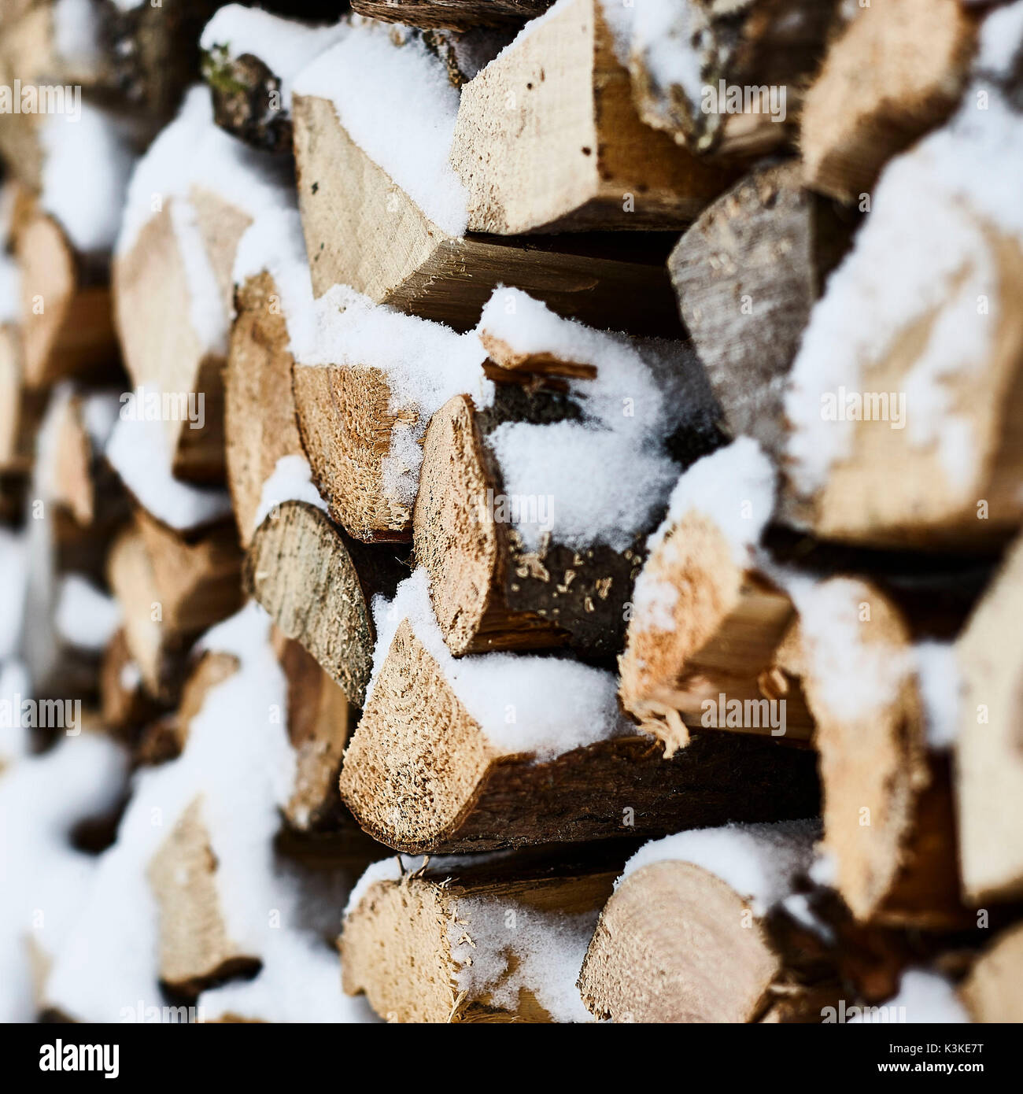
I'd like the distance from the camera to the wooden log near (x=534, y=754). -> 64.9 cm.
